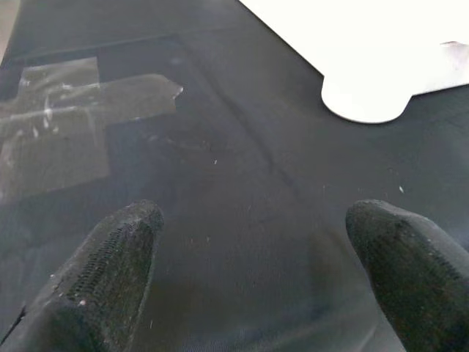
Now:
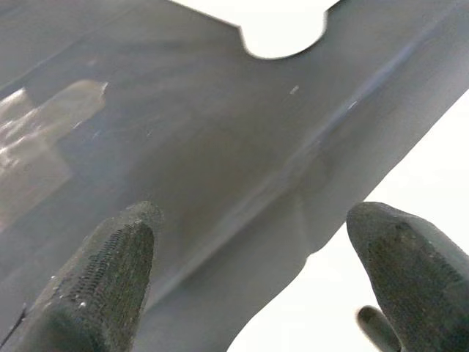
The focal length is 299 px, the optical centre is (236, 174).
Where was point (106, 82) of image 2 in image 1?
[182, 87]
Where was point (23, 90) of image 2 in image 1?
[94, 60]
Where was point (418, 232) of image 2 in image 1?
on the gripper
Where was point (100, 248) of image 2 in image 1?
on the gripper
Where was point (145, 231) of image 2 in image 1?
on the gripper
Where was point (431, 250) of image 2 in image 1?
on the gripper
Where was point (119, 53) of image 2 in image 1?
[207, 64]
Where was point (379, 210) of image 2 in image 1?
on the gripper
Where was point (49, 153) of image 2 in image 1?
[94, 136]
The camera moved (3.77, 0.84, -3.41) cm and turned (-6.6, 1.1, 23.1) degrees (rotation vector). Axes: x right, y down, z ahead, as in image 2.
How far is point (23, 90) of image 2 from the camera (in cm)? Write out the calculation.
Same point in image 1: (94, 60)
Lens distortion: small
Corrected for the turn = (94, 60) rotated by (6.6, -1.1, -23.1) degrees = (39, 89)
Shift in x = 39 - 23 = 16 px
Pixels from centre = 39 - 236 = -197 px
Depth = (focal length * move right - pixels from centre * move ahead) / shift = (299 * 3.77 - (-197) * (-3.41)) / 16 = (1127.23 - 671.77) / 16 = 455.46 / 16 = 28.5 cm
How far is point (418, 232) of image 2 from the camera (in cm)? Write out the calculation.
Same point in image 1: it moves with the camera, so can't triangulate
Depth ~ 7.2 cm
